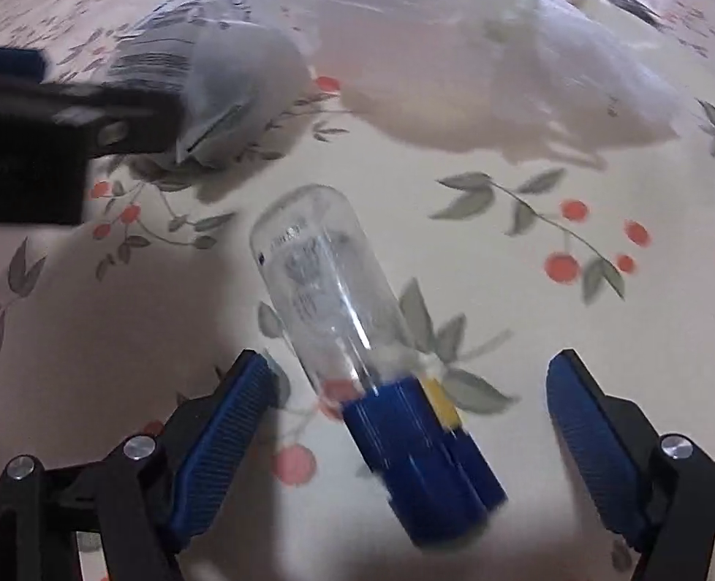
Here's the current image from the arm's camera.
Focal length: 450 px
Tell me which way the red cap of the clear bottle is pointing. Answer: The bottle's cap is blue, not red, and it points toward the bottom of the photo, slightly to the right.
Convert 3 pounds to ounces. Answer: Three pounds is 48 ounces.
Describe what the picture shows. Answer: A clear bottle with a blue cap lies on a pale cloth patterned with leaves and red berries, between two gripper fingers, with plastic bags behind it.
Calculate the distance from the printed bag at (221, 79) to the blue cap at (420, 461). Use cm. Roughly is fine. Answer: It's about 13cm.
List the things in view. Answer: Clear bottle, plastic bags, patterned tablecloth, gripper fingers
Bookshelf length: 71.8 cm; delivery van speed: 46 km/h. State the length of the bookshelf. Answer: The bookshelf is 71.8 cm long.
Please tell me whether the blue cap at (420, 461) or the printed bag at (221, 79) is farther from the camera. Answer: I think the printed bag.
